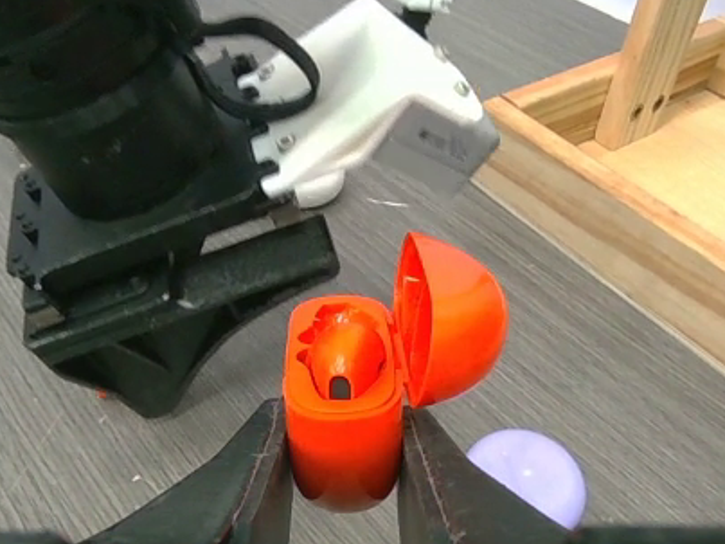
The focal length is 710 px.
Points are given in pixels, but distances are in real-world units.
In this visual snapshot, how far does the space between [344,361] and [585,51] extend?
20.56 inches

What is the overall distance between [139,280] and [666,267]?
0.25 meters

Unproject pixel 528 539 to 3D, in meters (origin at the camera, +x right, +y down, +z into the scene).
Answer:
(0.018, 0.029, 0.075)

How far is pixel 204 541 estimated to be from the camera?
0.245 feet

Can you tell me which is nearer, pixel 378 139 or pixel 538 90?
pixel 378 139

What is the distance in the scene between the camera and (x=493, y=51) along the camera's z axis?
1.851ft

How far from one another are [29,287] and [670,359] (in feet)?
0.92

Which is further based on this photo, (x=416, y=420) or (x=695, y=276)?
(x=695, y=276)

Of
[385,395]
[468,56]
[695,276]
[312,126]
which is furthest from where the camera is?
[468,56]

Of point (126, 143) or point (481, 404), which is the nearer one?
point (126, 143)

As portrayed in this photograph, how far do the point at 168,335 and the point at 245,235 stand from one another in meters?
0.12

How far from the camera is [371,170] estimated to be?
0.44 meters

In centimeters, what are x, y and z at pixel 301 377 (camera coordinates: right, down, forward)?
(-1.0, 1.8, 11.9)

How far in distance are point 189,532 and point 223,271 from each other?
0.481 feet

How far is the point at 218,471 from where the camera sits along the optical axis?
102 mm

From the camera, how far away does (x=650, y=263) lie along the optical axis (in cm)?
34.4

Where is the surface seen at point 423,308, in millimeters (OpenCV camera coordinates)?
(10, 6, 117)

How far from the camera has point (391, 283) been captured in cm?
36.7

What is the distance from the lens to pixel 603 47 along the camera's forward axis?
0.58 meters

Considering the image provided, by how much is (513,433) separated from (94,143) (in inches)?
7.40

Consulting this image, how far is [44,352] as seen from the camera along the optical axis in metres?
0.21

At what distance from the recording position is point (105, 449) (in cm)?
28.6

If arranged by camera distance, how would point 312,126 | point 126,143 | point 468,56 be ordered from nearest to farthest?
point 126,143 → point 312,126 → point 468,56
